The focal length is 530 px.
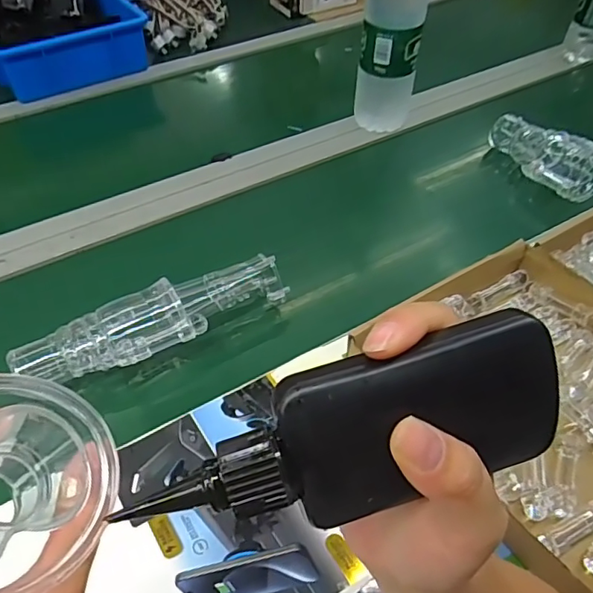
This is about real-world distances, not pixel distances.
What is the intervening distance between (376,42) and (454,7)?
3.446 feet

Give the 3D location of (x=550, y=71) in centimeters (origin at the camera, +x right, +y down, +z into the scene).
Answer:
(52.7, -46.2, 115.4)

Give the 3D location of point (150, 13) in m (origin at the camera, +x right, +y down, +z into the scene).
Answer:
(-0.301, -0.574, 1.135)

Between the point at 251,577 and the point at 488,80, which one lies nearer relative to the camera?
the point at 251,577

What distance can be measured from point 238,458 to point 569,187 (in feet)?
2.44

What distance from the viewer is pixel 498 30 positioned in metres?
1.70

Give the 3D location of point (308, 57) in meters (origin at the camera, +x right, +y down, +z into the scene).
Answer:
(0.036, -0.714, 1.670)

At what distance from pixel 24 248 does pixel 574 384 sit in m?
0.67

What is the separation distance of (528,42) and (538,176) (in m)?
1.12

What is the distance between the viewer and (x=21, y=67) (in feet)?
2.99

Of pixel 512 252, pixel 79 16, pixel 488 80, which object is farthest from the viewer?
pixel 488 80

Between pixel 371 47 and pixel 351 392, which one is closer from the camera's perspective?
pixel 351 392

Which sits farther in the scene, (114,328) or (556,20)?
(556,20)

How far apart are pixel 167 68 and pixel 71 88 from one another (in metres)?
0.18

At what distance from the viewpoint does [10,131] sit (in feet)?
4.78

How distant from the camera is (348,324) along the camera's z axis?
63.3 centimetres

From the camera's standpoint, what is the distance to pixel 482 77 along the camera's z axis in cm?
123.8

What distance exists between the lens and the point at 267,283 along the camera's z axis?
0.62m

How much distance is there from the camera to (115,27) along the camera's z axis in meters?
0.96

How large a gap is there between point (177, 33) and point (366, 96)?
0.46m

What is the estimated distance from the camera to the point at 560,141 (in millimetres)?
808

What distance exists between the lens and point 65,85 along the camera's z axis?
3.140 feet

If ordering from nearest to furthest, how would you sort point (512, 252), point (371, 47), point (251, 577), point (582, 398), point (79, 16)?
point (251, 577), point (582, 398), point (512, 252), point (371, 47), point (79, 16)
